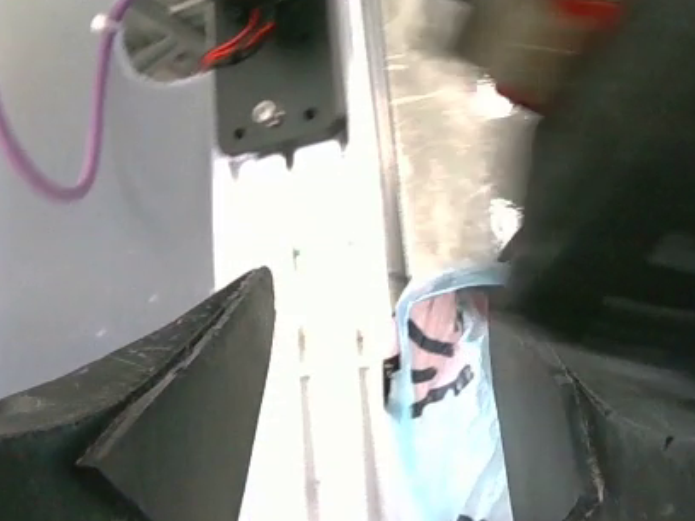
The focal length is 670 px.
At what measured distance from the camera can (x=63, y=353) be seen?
1.215 ft

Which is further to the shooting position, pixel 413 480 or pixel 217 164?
pixel 217 164

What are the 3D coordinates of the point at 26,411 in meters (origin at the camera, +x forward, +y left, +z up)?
(0.077, 0.035, -0.016)

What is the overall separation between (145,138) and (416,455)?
218mm

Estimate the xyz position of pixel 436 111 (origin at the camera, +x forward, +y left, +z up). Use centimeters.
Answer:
(29.1, -4.0, 6.6)

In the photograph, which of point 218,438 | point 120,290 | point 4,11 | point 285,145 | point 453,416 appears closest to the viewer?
point 218,438

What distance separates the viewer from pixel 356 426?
11.37 inches

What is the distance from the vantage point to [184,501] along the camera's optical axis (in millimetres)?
95

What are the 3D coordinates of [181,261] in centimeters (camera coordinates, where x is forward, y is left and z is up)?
(34.4, 8.3, 0.0)

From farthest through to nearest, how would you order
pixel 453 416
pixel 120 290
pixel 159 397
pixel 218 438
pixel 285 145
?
pixel 120 290
pixel 285 145
pixel 453 416
pixel 218 438
pixel 159 397

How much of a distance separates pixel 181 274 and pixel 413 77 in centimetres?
15.0

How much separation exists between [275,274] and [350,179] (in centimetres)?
5.7

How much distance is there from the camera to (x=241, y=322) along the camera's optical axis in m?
0.123

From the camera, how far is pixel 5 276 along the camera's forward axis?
15.56 inches

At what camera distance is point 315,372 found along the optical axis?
0.986 ft

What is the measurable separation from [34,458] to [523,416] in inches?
2.69

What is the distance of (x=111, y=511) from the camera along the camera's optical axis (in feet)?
0.238

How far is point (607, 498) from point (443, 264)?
0.221 metres

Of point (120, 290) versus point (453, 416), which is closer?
point (453, 416)

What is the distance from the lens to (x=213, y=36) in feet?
1.125

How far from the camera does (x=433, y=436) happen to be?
0.268 metres

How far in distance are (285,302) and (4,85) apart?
9.68 inches

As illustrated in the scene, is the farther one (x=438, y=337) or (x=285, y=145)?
(x=285, y=145)
